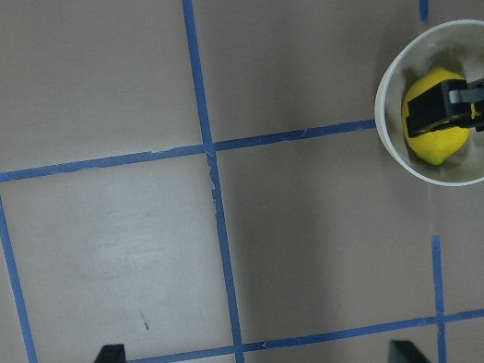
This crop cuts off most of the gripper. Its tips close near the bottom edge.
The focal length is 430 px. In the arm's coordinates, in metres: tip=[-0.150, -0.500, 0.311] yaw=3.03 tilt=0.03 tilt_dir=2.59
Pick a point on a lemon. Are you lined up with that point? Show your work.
Lemon: at (432, 146)
Spot straight below the gripper: (226, 213)
Gap right in the picture ~ 0.199 m
Gap up in the picture ~ 0.072 m
Picture right, in the arm's axes = (cos(yaw), sin(yaw)) = (cos(3.03), sin(3.03)) = (-0.994, 0.111)
Picture up, in the arm's axes = (-sin(yaw), cos(yaw)) = (-0.111, -0.994)
Move = gap right * picture right + gap up * picture up = 0.199 * (-0.994, 0.111) + 0.072 * (-0.111, -0.994) = (-0.206, -0.049) m
Goal = tip + move = (-0.150, -0.500) + (-0.206, -0.049) = (-0.356, -0.549) m
Length of the move = sqrt((-0.206)**2 + (-0.049)**2) = 0.212 m
Lined up (within 0.02 m)? 0.212 >= 0.02, so no
